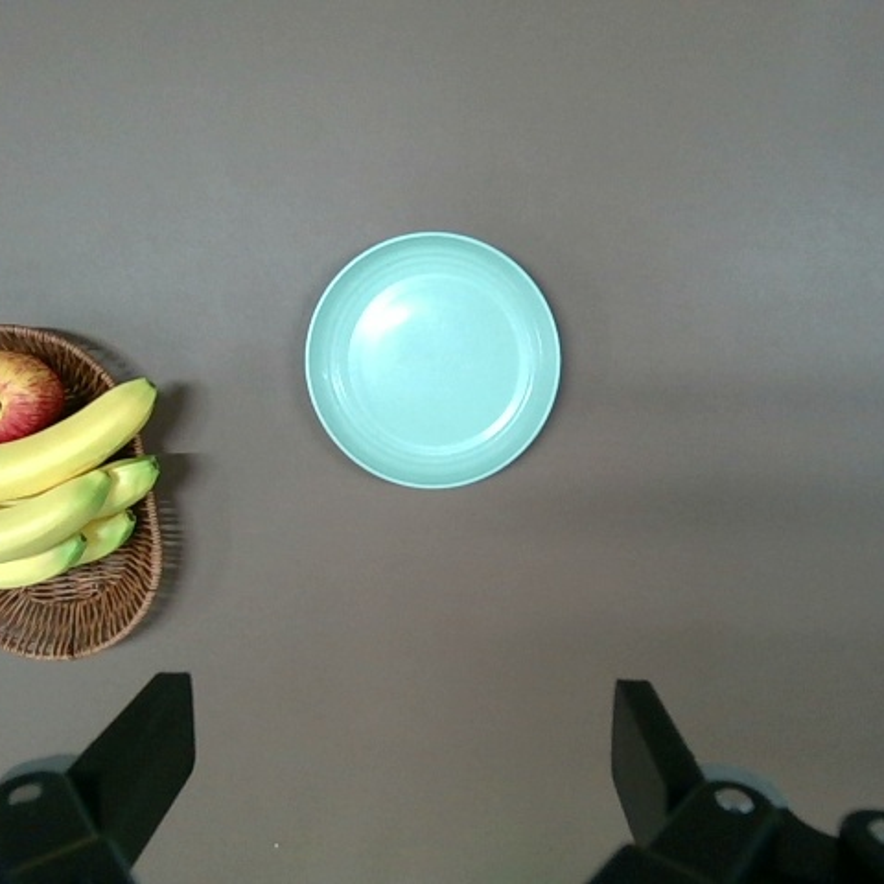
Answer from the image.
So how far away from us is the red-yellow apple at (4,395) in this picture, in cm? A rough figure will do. 52
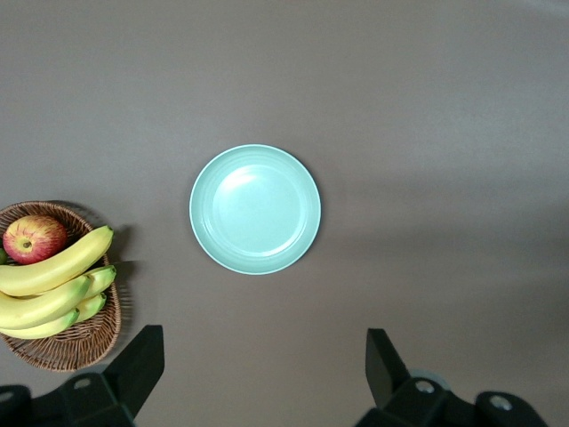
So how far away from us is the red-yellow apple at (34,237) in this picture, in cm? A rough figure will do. 48
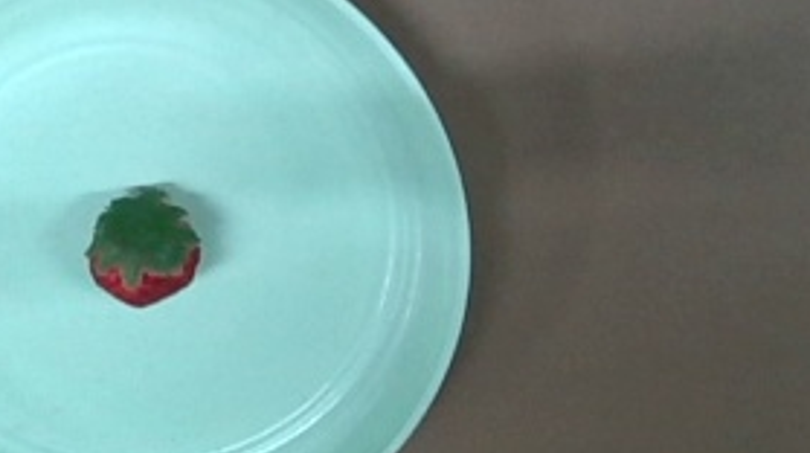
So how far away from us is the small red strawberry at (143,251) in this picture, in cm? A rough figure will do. 31
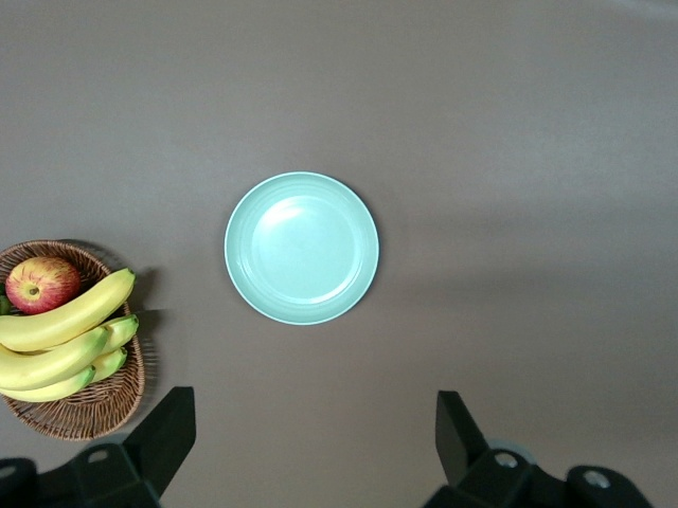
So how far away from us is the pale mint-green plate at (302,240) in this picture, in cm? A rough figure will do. 55
